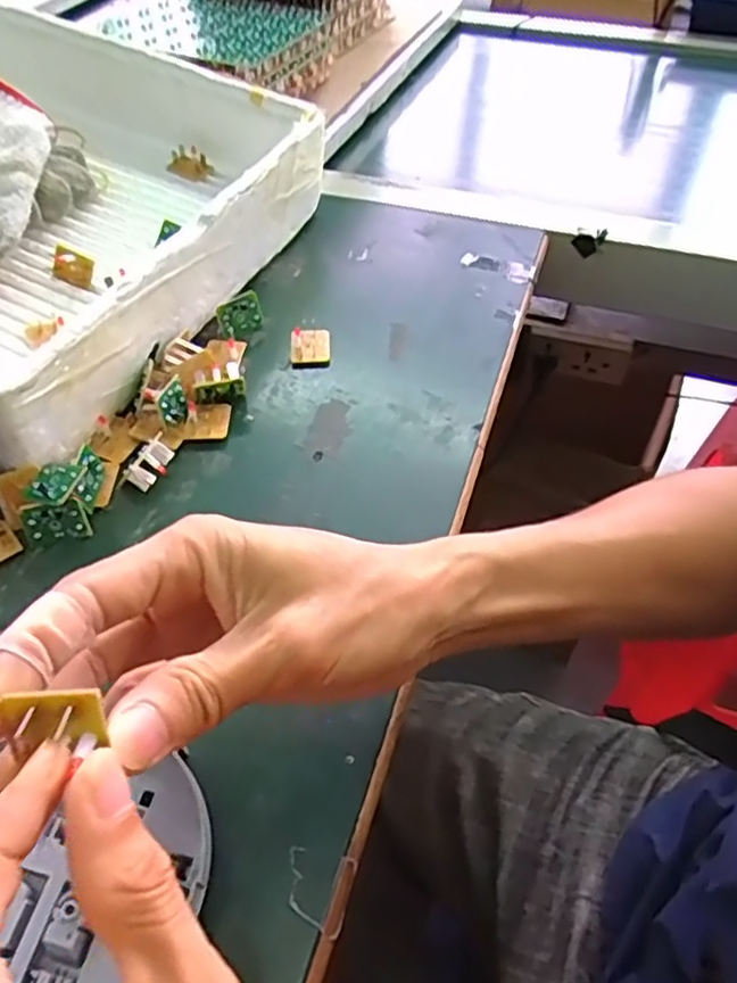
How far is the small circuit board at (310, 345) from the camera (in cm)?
46.7
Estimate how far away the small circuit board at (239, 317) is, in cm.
47.4
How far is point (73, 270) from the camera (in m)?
0.465
